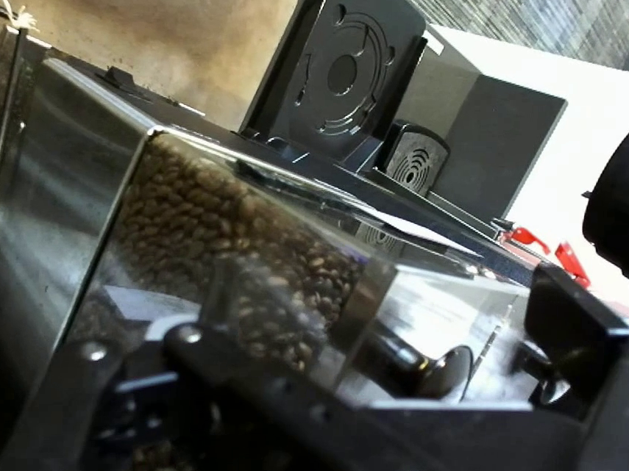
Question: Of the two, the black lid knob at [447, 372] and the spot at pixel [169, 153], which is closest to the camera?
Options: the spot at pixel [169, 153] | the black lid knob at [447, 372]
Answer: the black lid knob at [447, 372]

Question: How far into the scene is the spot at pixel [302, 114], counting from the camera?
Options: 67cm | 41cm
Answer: 67cm

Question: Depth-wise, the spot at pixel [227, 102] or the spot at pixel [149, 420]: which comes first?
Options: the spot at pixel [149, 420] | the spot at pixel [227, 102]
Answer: the spot at pixel [149, 420]

